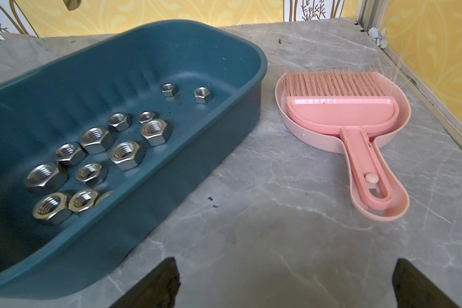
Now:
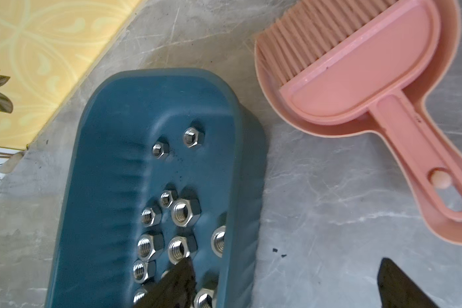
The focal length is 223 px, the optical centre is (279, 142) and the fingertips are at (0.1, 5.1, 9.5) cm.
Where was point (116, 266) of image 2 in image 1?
[48, 135]
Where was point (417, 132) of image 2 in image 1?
[366, 152]
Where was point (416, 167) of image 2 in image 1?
[358, 166]
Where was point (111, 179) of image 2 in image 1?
[120, 72]
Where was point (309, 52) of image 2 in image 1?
[316, 91]
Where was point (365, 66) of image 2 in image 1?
[347, 112]
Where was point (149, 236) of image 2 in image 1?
[105, 131]
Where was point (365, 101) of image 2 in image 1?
[340, 125]
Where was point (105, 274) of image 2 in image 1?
[34, 130]
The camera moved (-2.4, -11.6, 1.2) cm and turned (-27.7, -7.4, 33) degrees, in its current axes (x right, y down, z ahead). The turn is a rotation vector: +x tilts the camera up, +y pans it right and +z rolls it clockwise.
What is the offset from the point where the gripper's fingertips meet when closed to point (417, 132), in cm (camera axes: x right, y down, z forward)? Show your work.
In image 1: (366, 152)
Lens distortion: small
With the camera's turn undone = (366, 152) rotated by (27.7, 7.4, -33) degrees = (372, -34)
Shift in y = -34 - 132 = -166 px
Pixels from centre = -34 - 142 = -176 px
Depth = (focal length * move down - pixels from centre * move ahead) / shift = (223 * (-11.6) - (-176) * 1.2) / (-166) = (-2586.8 - (-211.2)) / (-166) = -2375.6 / (-166) = 14.3 cm
Right of the camera = (x - centre x) * depth / focal length = (417 - 279) * 14.3 / 223 = 8.8 cm
Down from the camera = (y - centre y) * depth / focal length = (132 - 142) * 14.3 / 223 = -0.6 cm
From the fingertips = (right, down, depth) - fingertips = (8.8, -0.6, 14.3) - (0.1, 5.1, 9.5) = (8.7, -5.7, 4.8) cm
Between the fingers? no
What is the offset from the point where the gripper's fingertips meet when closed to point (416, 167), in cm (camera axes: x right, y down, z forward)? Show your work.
In image 1: (358, 166)
Lens distortion: small
With the camera's turn undone = (358, 166) rotated by (27.7, 7.4, -33) degrees = (370, -10)
Shift in y = -10 - 167 = -177 px
Pixels from centre = -10 - 142 = -152 px
Depth = (focal length * move down - pixels from centre * move ahead) / shift = (223 * (-11.6) - (-152) * 1.2) / (-177) = (-2586.8 - (-182.4)) / (-177) = -2404.4 / (-177) = 13.6 cm
Right of the camera = (x - centre x) * depth / focal length = (416 - 279) * 13.6 / 223 = 8.4 cm
Down from the camera = (y - centre y) * depth / focal length = (167 - 142) * 13.6 / 223 = 1.5 cm
From the fingertips = (right, down, depth) - fingertips = (8.4, 1.5, 13.6) - (0.1, 5.1, 9.5) = (8.3, -3.6, 4.1) cm
Between the fingers? no
